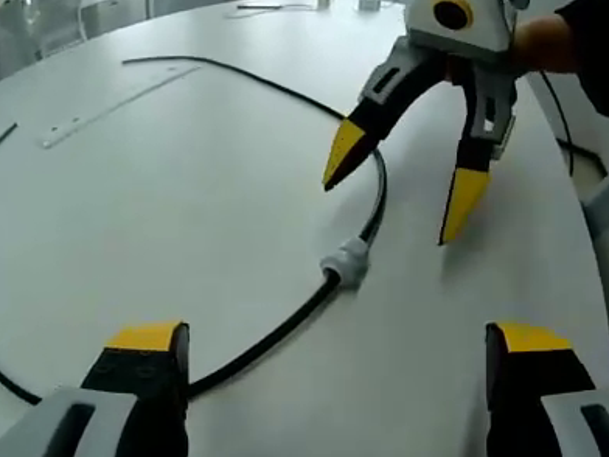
the surface at (187, 151) depth beyond the gland at (344, 260): 4.1 inches
range to the surface at (358, 62): 20.9 inches
depth at the surface at (76, 139): 12.4 inches
the surface at (55, 181) vs the surface at (69, 296) nearer camera: the surface at (69, 296)
true distance the gland at (344, 260) to the surface at (55, 181): 11.4 inches
